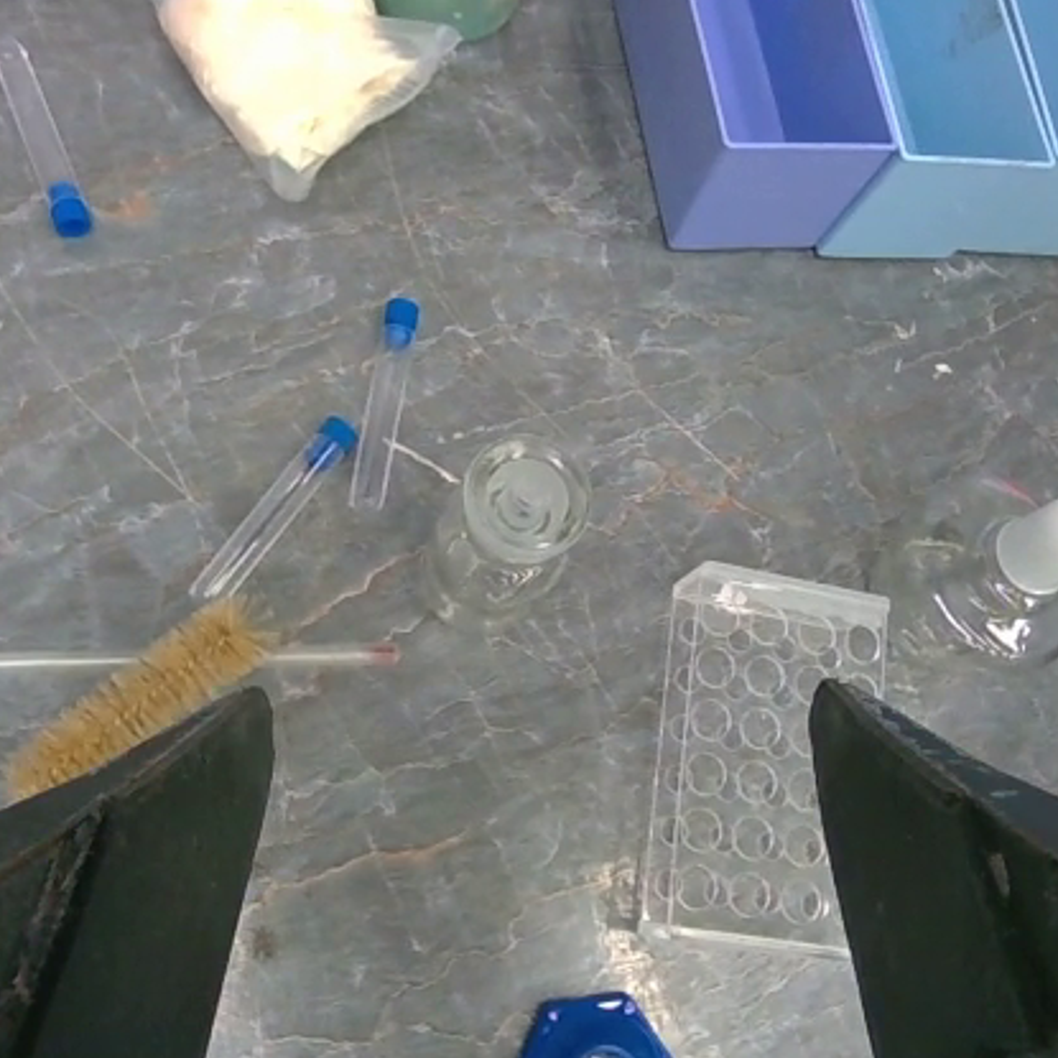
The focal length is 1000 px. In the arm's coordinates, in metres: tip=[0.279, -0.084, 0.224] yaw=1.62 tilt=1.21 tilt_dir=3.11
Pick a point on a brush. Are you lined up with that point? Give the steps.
Brush: pixel (217, 646)
Going straight down, the gripper lands at: (411, 828)
Offset right in the picture ≈ -0.067 m
Offset up in the picture ≈ 0.054 m
Picture right, in the arm's axes = (cos(yaw), sin(yaw)) = (cos(1.62), sin(1.62)) = (-0.049, 0.999)
Picture up, in the arm's axes = (-sin(yaw), cos(yaw)) = (-0.999, -0.049)
Move = offset right × picture right + offset up × picture up = -0.067 × (-0.049, 0.999) + 0.054 × (-0.999, -0.049) = (-0.051, -0.070) m
Goal = tip + move = (0.279, -0.084) + (-0.051, -0.070) = (0.228, -0.154) m
Distance to move = √((-0.051)² + (-0.070)²) = 0.087 m
Lined up (within 0.02 m)? 0.087 ≥ 0.02, so no
